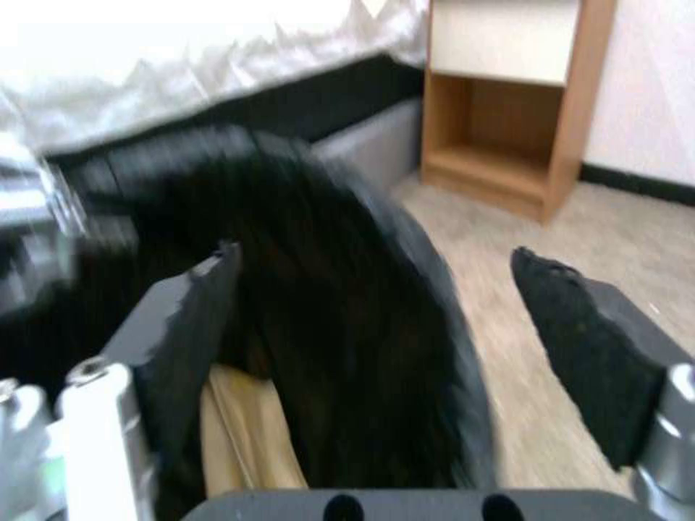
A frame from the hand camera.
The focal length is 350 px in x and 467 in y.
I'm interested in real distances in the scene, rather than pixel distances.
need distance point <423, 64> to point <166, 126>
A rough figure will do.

About 82 cm.

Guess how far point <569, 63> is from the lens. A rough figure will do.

That's 82 cm.

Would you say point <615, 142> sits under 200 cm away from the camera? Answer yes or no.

yes

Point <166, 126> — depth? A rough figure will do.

I'd estimate 63 cm.

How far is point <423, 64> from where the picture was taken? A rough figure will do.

About 114 cm.

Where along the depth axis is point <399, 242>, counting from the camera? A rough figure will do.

About 20 cm from the camera.

